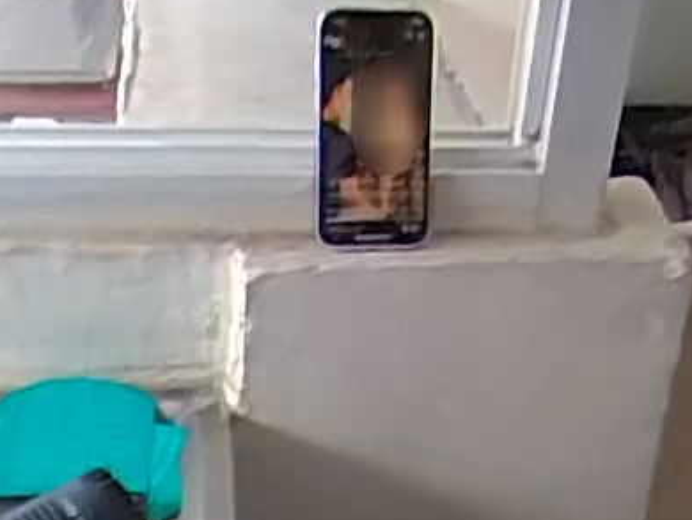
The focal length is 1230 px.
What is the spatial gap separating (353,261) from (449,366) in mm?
100

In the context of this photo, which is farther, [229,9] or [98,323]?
[229,9]

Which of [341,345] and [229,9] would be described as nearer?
[341,345]

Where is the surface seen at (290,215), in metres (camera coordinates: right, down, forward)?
(-0.035, -0.028, 0.762)

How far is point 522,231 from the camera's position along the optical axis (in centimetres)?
78.1

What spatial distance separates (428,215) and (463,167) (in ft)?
0.121

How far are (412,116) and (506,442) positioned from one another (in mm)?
238

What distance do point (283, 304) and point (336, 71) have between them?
144 millimetres

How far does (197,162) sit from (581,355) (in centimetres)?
27.6

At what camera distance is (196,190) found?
2.464 ft

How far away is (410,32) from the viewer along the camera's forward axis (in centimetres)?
72.9

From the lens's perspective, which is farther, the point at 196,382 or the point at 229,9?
the point at 229,9

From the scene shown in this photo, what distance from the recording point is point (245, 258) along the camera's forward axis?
29.67 inches

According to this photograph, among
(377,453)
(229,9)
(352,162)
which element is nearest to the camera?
(352,162)

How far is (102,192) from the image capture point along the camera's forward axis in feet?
2.475

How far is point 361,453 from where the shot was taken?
0.820 meters

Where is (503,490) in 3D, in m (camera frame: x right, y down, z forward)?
(0.109, 0.160, 0.851)

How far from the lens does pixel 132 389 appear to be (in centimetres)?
81.2

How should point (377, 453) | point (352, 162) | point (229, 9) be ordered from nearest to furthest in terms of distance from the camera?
1. point (352, 162)
2. point (377, 453)
3. point (229, 9)

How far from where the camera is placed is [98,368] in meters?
0.803

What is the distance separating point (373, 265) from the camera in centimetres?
75.4

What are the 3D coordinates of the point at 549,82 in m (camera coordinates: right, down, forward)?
(0.125, -0.109, 0.760)

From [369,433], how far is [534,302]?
14.2 cm
